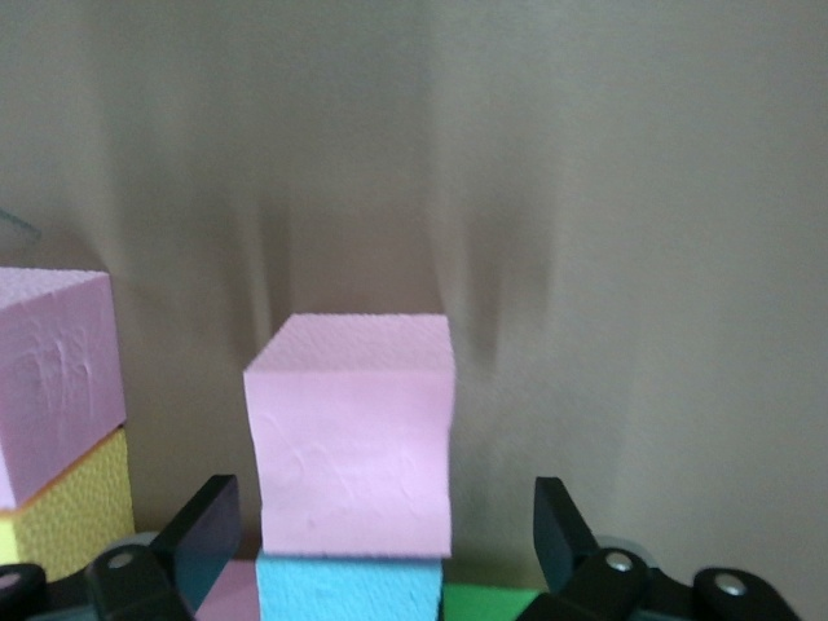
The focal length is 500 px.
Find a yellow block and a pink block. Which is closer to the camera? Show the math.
Yellow block: at (79, 514), depth ≈ 18.5 cm
Pink block: at (352, 391), depth ≈ 13.9 cm
Depths: 13.9 < 18.5
Closer: pink block
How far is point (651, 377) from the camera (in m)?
0.200
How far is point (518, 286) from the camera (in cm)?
19.1
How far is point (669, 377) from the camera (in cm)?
20.0
